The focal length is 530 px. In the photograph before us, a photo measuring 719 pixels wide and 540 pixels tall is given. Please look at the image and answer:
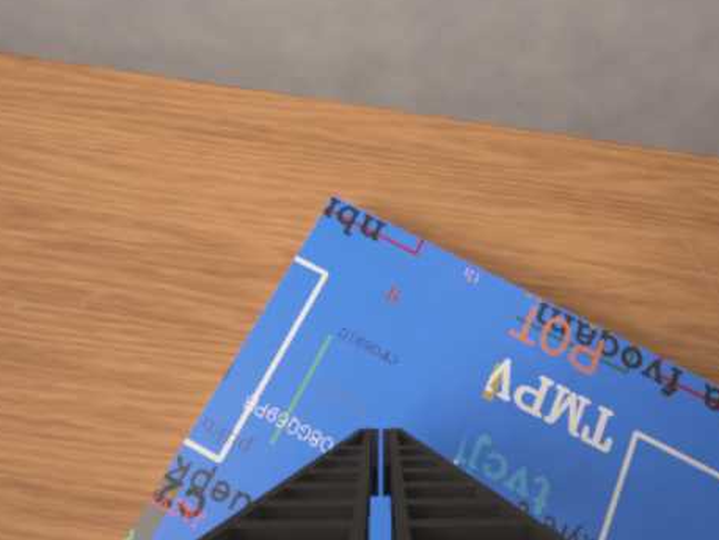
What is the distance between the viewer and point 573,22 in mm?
449

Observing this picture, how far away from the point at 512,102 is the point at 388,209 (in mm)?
444

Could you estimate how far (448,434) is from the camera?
0.161 meters

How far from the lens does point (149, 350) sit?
0.180 metres

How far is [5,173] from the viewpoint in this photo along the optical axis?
0.198 meters

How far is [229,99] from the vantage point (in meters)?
0.207

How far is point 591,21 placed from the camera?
44.4 centimetres

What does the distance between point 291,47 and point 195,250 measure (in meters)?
0.421

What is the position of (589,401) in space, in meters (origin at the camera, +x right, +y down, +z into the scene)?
(0.072, 0.041, 0.163)

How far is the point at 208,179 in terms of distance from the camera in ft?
0.647

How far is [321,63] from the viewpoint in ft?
1.847

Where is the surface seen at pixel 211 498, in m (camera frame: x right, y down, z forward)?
(-0.041, 0.064, 0.156)

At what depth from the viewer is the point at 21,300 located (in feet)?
0.607

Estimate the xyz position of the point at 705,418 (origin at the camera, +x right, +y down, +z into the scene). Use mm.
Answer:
(108, 46, 162)
